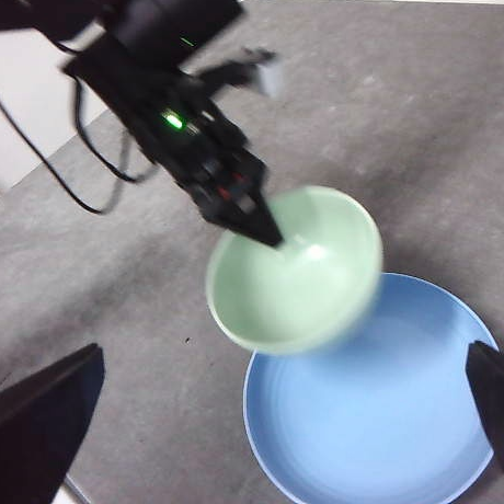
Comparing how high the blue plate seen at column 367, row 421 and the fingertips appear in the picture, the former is lower.
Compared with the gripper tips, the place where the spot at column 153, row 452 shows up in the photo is lower.
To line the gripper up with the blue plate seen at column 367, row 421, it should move 6.2 centimetres to the right and 19.3 centimetres down.
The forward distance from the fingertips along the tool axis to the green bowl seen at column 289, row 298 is 25.2 centimetres.
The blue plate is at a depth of 37.6 centimetres.
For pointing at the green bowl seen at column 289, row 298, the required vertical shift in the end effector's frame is down.
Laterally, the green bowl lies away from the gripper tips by 0.4 centimetres to the right.
